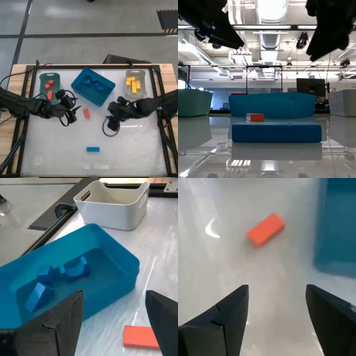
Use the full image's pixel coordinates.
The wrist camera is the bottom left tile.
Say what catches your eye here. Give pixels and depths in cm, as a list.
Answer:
- red bar [141, 338]: 23.8 cm

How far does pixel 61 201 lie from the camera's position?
2862 millimetres

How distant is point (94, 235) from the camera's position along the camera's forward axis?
0.402 meters

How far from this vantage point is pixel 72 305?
3.13 inches

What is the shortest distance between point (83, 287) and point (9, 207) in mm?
3509

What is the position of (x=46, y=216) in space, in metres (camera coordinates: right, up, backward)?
(-0.675, 0.799, -2.610)

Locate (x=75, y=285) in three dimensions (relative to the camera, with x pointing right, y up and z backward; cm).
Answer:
(-2.8, -4.1, -36.0)

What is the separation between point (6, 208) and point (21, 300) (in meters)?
3.453

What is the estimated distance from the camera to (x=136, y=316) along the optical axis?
27.8 centimetres

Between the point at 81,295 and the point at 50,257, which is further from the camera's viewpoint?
the point at 50,257

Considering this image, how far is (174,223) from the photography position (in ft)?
1.372

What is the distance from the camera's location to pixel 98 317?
0.973ft

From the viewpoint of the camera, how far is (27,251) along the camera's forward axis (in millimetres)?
470

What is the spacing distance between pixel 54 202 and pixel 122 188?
2540 mm

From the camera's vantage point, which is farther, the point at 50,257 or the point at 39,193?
the point at 39,193

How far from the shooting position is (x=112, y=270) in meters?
0.361

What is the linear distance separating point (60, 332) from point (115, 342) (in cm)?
22.6

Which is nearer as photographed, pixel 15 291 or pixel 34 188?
pixel 15 291
